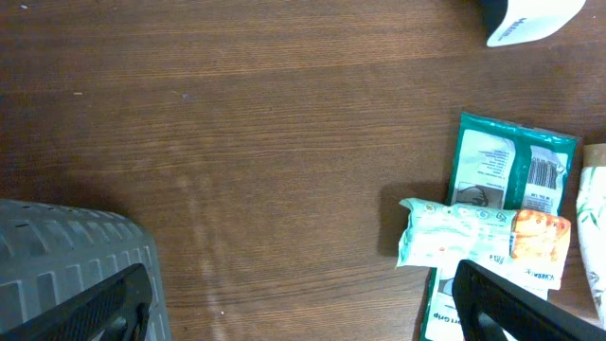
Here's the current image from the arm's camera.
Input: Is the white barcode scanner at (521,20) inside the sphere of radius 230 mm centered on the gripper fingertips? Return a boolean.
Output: false
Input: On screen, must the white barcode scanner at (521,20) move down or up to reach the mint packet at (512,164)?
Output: down
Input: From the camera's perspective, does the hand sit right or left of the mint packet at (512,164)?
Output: left
